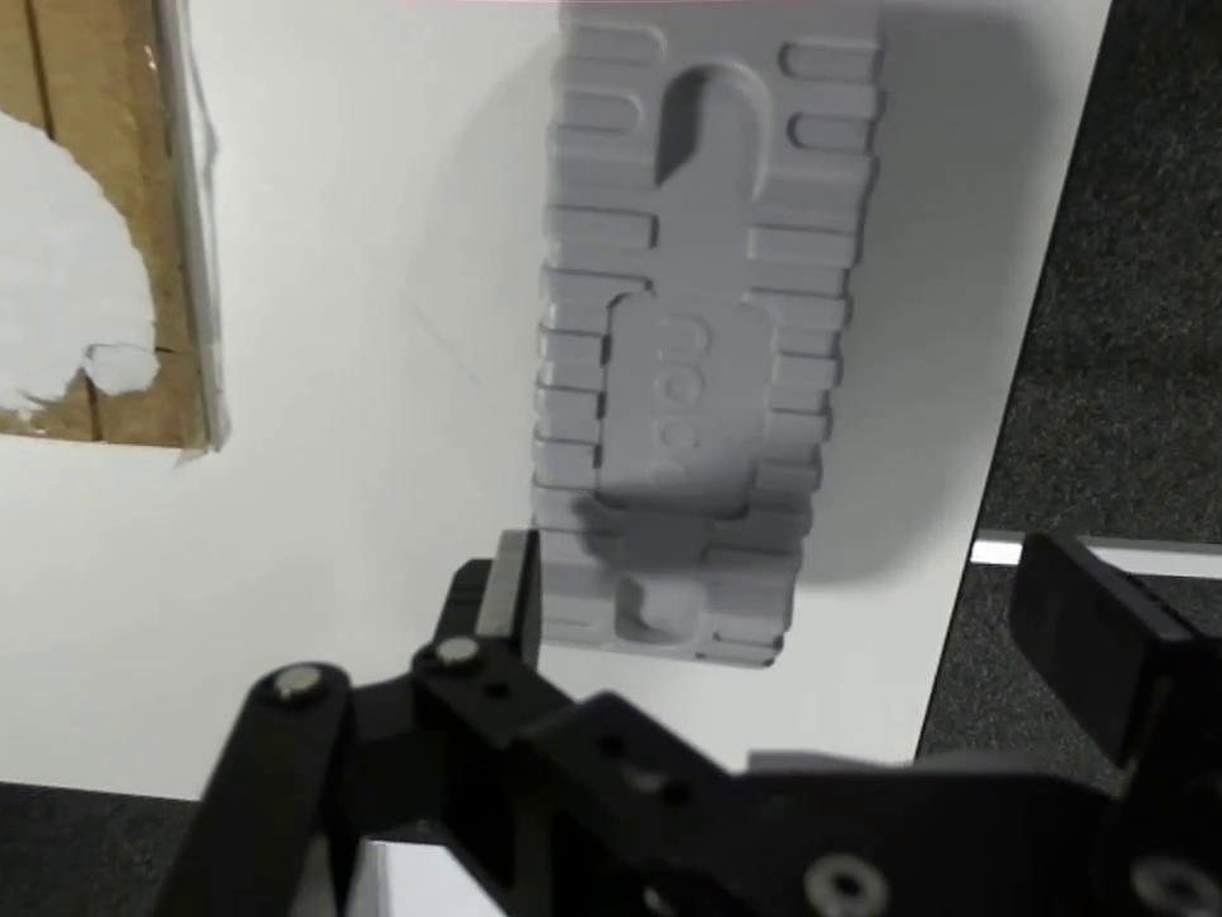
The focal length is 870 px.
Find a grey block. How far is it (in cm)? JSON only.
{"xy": [718, 97], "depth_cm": 13.8}
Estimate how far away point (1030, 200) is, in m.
0.188
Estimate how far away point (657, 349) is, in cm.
14.9
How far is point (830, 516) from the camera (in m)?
0.221
